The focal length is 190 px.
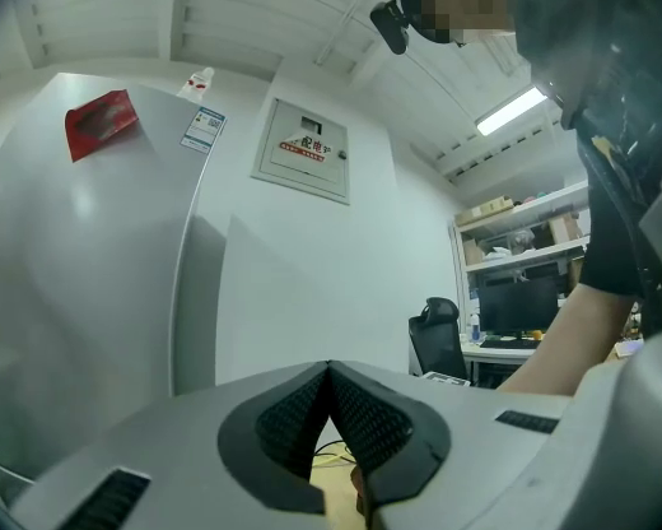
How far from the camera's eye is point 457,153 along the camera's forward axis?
1.860 m

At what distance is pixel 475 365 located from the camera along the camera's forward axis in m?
1.312

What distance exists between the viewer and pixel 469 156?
1.752 m

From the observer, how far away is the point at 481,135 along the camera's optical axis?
157.5 cm

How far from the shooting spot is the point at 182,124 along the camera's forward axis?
295 mm

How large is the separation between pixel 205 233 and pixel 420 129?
2.205 meters

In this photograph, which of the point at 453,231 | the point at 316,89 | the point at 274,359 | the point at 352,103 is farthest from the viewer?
the point at 453,231

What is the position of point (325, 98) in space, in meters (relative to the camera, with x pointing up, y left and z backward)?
(1.072, 0.039, -1.011)

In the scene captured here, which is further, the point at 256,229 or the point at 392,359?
the point at 392,359

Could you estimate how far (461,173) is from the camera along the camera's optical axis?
7.317ft

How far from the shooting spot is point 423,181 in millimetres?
1790

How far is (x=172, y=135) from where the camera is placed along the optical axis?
0.282 metres

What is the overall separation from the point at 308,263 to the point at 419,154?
205.9cm

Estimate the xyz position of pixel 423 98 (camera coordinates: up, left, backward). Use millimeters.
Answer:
(1536, -848, -1341)

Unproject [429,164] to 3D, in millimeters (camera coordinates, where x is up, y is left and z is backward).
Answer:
(1200, -1180, -2004)

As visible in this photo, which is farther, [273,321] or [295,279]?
[295,279]

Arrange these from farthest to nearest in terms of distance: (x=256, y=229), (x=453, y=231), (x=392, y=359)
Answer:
1. (x=453, y=231)
2. (x=392, y=359)
3. (x=256, y=229)

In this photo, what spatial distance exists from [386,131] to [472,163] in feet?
5.573

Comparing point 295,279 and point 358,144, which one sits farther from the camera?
point 358,144

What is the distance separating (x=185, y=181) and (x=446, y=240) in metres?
2.057

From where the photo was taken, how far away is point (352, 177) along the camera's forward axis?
3.126 ft

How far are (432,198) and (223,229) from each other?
191.3 centimetres

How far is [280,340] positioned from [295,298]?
0.159 metres
